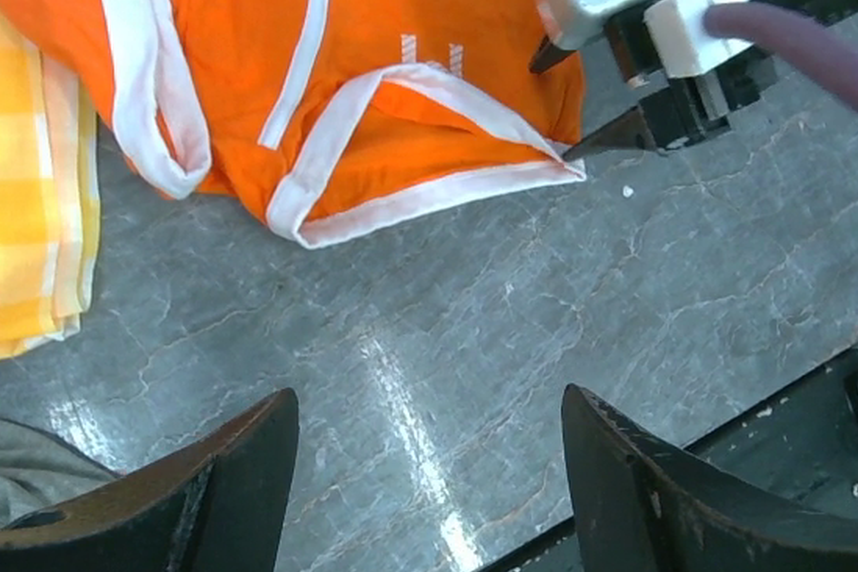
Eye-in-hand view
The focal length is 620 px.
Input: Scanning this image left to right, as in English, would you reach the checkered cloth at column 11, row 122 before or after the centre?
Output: Before
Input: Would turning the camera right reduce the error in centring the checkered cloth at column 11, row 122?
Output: No
